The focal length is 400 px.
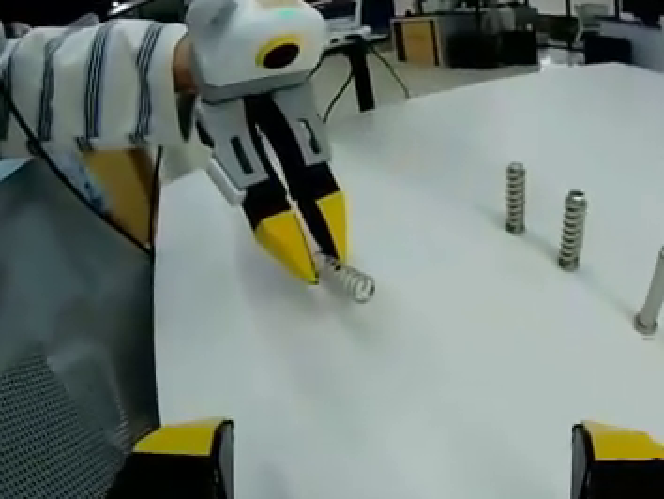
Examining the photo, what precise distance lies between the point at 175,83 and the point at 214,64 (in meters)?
0.10

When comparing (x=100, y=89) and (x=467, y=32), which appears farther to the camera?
(x=467, y=32)

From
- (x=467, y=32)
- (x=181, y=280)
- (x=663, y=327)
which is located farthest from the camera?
(x=467, y=32)

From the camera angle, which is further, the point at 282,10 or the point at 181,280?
the point at 181,280

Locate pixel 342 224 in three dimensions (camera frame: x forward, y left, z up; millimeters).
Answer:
(251, -6, 16)

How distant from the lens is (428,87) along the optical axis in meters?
3.89

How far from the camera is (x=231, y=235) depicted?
0.40m

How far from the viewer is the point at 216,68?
7.73 inches

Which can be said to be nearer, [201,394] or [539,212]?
[201,394]

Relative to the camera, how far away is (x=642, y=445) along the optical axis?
0.193 feet

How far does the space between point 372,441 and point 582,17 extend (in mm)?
5785

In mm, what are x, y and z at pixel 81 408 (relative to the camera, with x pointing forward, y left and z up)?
(214, 174, -103)

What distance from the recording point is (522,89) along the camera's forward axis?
2.185ft

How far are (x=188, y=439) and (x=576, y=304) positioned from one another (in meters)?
0.23

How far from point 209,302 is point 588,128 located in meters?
0.52

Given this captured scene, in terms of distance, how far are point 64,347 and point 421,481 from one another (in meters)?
0.26

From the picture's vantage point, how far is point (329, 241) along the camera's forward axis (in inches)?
9.81

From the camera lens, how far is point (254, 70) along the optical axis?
20.8 centimetres

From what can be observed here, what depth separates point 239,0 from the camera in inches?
7.08

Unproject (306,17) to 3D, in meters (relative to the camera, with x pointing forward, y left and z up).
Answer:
(0.192, 0.018, 0.127)

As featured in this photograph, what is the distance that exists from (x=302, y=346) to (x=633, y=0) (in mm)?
5786

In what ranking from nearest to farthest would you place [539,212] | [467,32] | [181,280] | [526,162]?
[539,212]
[181,280]
[526,162]
[467,32]

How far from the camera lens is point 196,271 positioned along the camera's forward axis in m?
0.36
